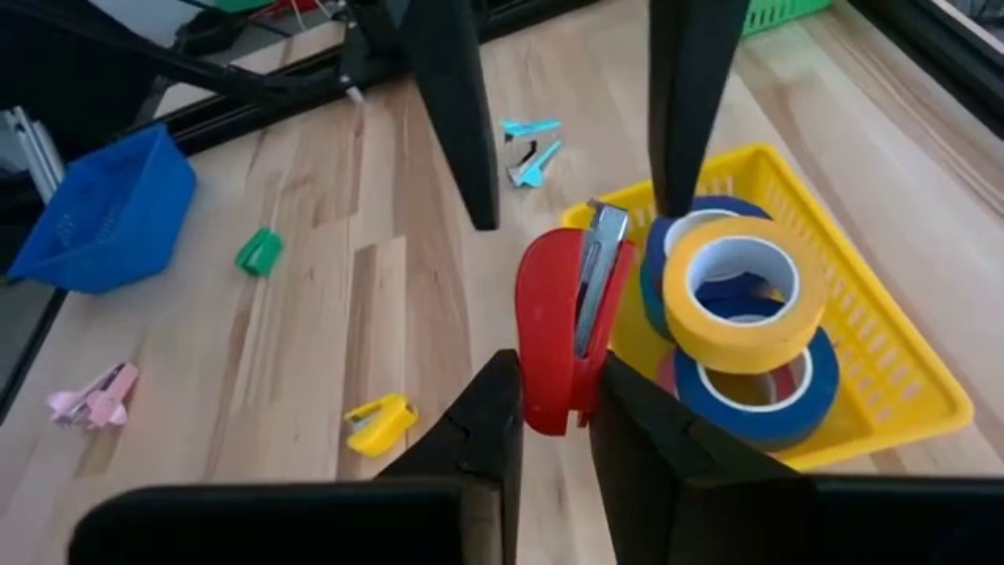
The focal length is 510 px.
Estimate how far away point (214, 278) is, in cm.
42.9
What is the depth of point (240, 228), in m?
0.457
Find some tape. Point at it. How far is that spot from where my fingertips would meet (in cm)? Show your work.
Where the fingertips would meet: pixel (559, 370), depth ≈ 10.9 cm
Tape: pixel (744, 244), depth ≈ 21.0 cm
Ahead = object depth − fingertip depth = 21.0 − 10.9 = 10.1 cm
Right of the fingertips ≈ 8.7 cm
Down from the fingertips ≈ -3.5 cm
Straight-line distance = √(ahead² + right² + down²) = √(10.1² + 8.7² + (-3.5)²) = 13.8 cm
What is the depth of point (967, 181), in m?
0.272
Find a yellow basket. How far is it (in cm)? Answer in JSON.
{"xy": [904, 402], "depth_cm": 19.4}
